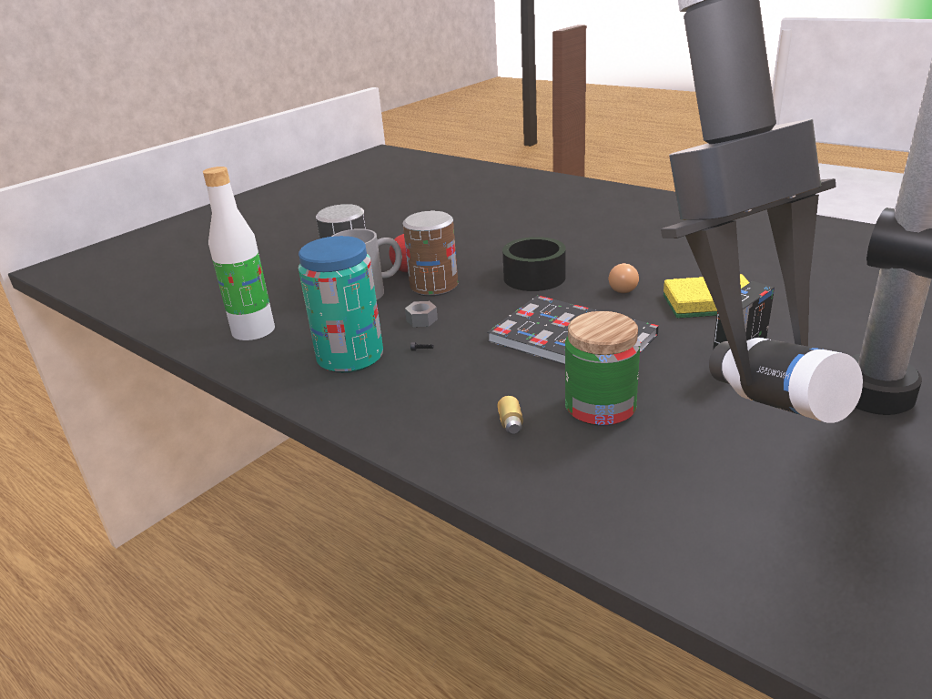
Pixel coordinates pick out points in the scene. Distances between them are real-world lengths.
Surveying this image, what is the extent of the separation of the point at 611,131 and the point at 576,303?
11.911 feet

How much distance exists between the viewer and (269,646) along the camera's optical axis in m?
1.37

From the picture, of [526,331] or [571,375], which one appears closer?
[571,375]

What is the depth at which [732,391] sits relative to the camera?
2.749 feet

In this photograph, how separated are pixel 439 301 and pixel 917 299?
0.60m

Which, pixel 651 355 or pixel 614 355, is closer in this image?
pixel 614 355

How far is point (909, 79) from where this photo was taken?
1913mm

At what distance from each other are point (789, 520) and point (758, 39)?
42.4 cm

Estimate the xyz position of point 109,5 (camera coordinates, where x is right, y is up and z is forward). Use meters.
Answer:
(-1.780, 1.721, 3.682)

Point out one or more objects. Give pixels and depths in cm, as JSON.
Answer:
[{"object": "bottle", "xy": [794, 378], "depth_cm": 44.8}, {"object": "plug", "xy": [510, 414], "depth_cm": 79.2}]

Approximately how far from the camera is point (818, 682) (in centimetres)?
52.2

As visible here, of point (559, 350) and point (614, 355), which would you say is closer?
point (614, 355)

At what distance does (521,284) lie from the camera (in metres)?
1.10

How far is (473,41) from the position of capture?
5818 millimetres

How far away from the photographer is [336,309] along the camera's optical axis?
879mm

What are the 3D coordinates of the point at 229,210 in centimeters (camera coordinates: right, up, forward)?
(-30.4, 17.8, 94.8)

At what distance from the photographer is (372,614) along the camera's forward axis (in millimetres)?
1418

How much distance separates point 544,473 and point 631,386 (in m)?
0.14
